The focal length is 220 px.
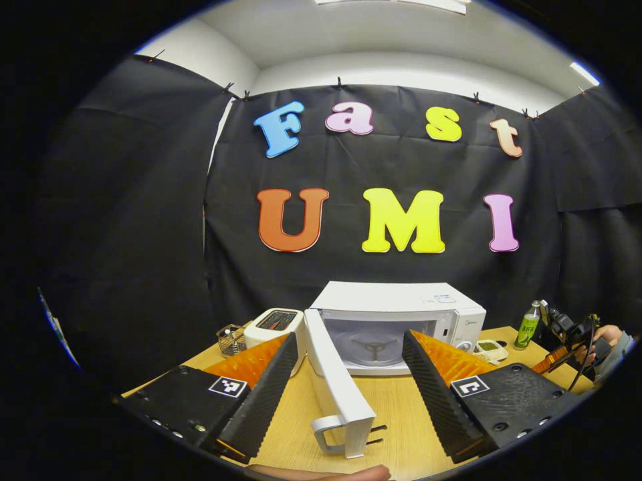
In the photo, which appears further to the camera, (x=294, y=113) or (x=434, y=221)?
(x=294, y=113)

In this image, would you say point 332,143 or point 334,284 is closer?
point 334,284

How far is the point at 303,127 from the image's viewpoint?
2.947ft

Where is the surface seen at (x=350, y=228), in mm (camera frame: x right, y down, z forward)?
(119, -54, 850)

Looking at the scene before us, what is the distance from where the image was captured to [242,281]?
3.024 feet

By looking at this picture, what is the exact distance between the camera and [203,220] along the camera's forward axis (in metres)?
0.944

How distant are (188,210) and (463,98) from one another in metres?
1.553

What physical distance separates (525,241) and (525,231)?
5.5 cm

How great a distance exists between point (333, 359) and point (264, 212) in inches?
30.94

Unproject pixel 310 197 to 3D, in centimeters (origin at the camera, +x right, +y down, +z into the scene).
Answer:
(-4.7, -20.5, 88.3)

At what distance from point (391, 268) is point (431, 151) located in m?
0.625

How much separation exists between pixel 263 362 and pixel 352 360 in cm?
50.5

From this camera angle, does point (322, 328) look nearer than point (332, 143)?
Yes

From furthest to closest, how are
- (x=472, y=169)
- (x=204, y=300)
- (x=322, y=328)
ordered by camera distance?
(x=204, y=300)
(x=472, y=169)
(x=322, y=328)

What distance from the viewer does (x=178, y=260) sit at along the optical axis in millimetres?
786

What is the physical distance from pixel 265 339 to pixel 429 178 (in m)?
0.887

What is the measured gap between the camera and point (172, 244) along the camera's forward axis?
76.3 centimetres

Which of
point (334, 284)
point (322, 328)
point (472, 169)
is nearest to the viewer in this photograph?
point (322, 328)

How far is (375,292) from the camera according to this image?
56.0cm

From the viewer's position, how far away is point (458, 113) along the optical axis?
0.742 meters

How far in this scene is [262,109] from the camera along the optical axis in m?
0.930

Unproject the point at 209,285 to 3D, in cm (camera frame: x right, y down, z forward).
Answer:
(-56.1, 24.5, 93.9)

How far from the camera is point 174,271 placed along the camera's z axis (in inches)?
29.96
